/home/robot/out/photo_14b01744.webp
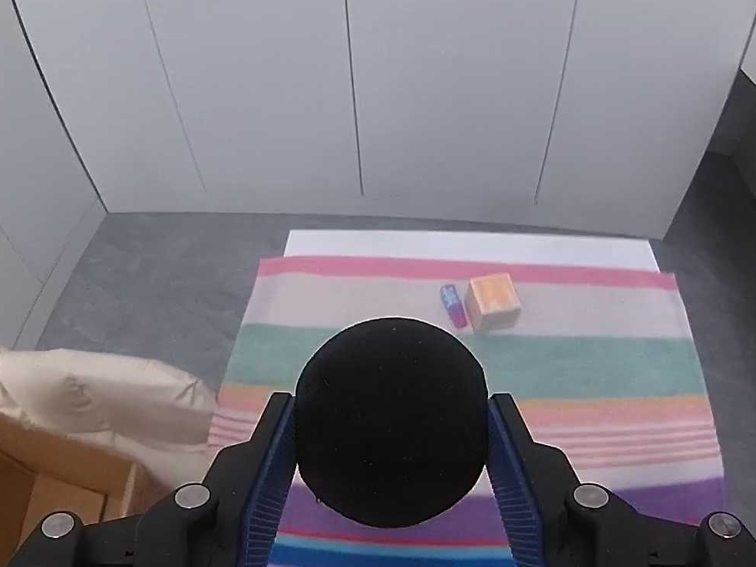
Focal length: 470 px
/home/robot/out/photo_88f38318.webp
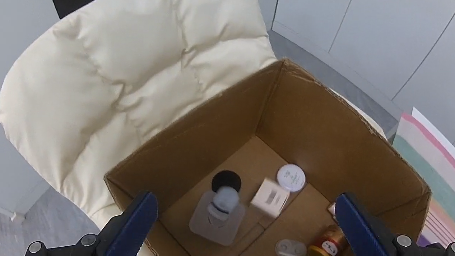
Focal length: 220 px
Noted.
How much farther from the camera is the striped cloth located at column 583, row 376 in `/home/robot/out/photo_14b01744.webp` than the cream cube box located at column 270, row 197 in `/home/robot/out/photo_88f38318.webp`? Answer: 16cm
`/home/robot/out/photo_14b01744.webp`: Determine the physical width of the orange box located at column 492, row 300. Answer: 6cm
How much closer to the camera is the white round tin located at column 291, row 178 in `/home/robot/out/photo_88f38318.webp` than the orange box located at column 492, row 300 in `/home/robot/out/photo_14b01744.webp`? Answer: 13cm
